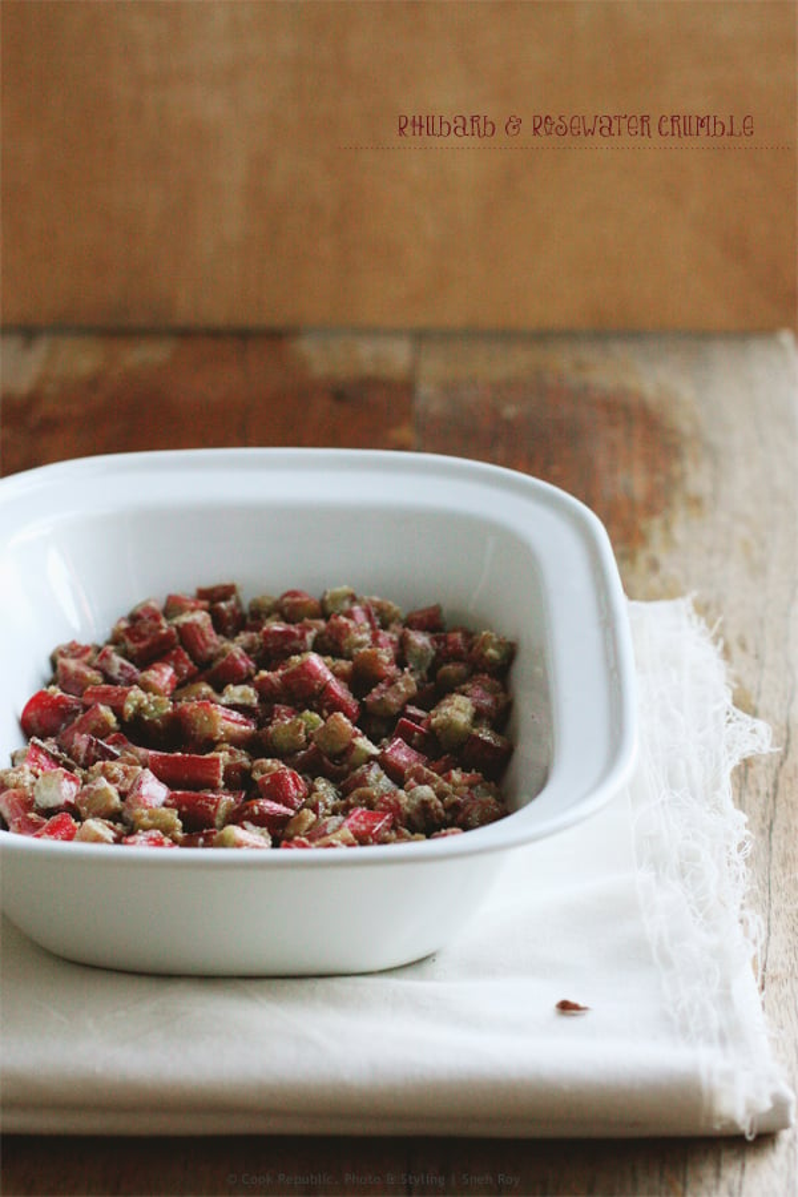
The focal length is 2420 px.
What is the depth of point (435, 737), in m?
0.708
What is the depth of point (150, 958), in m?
0.638
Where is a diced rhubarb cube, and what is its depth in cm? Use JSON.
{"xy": [213, 724], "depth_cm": 70.2}
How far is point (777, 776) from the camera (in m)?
0.778
